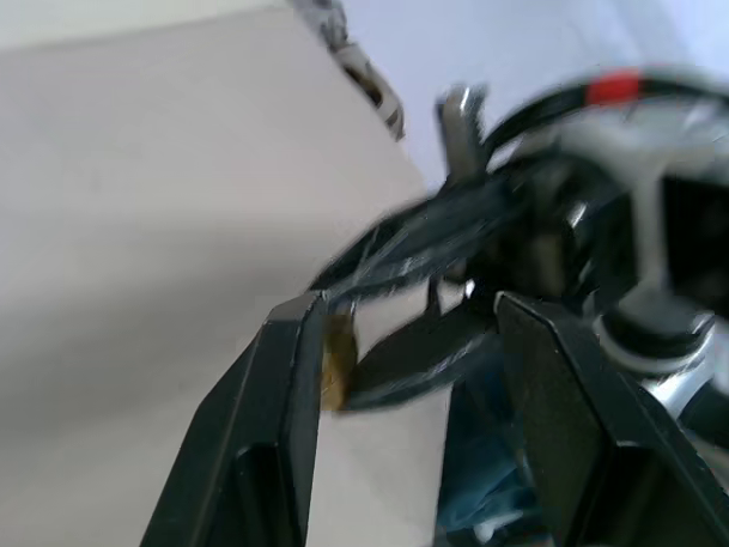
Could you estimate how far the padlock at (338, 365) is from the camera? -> 4.5 inches
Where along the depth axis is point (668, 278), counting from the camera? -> 5.3 inches
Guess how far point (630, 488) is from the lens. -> 2.4 inches
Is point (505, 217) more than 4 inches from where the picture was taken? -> yep
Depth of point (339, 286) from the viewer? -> 4.4 inches
